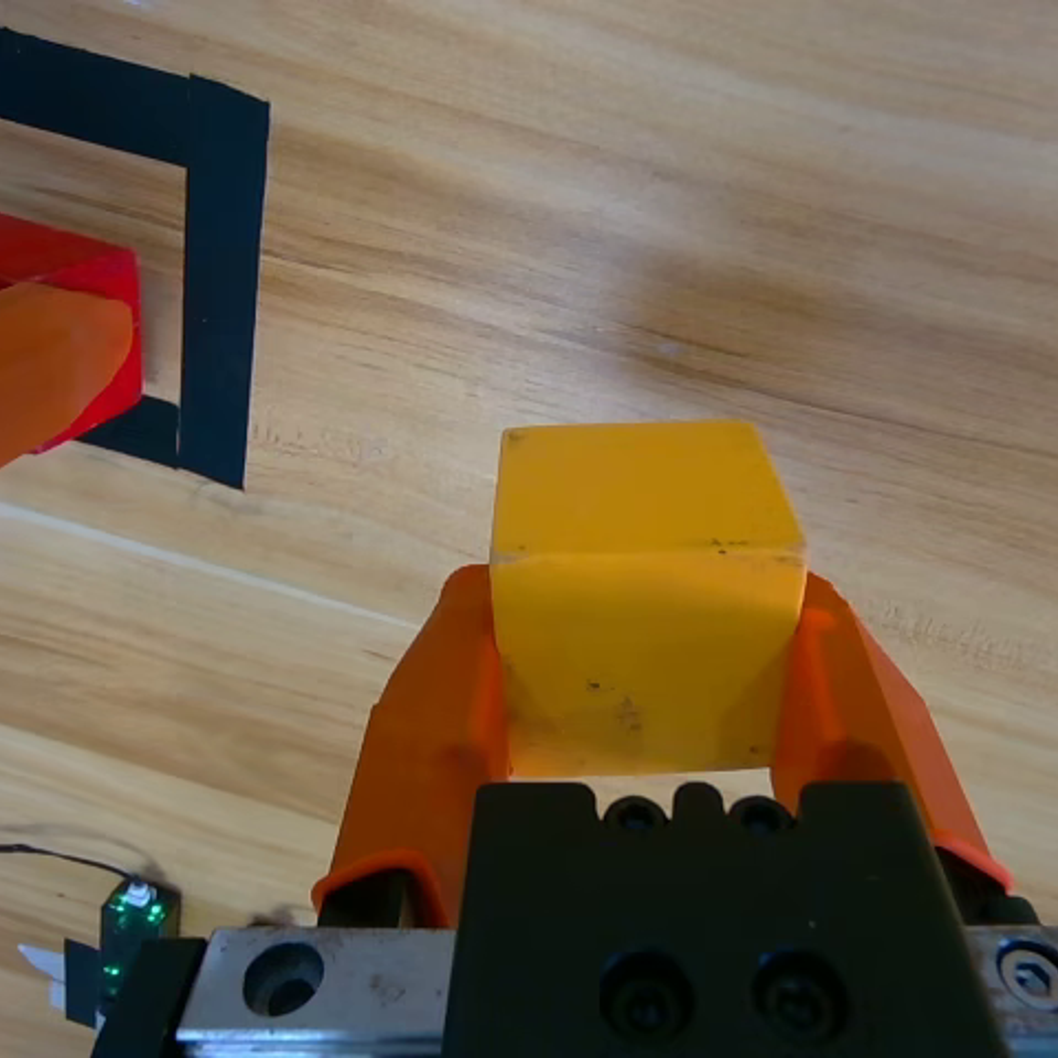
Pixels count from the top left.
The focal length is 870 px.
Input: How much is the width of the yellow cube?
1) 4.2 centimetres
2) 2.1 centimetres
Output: 1)
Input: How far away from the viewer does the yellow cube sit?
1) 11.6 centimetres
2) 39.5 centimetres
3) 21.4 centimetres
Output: 1)
